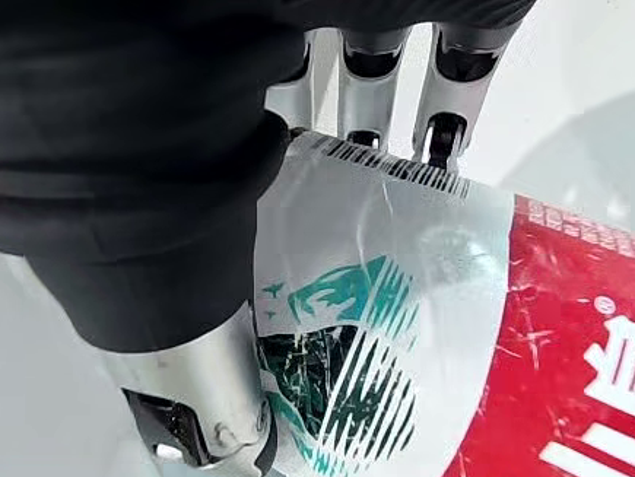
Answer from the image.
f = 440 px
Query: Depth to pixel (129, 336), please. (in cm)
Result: around 6.5cm
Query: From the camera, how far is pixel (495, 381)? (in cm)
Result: around 9.3cm
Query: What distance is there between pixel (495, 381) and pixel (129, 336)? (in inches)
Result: around 2.9in
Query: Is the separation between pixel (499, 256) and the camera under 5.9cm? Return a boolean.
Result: false
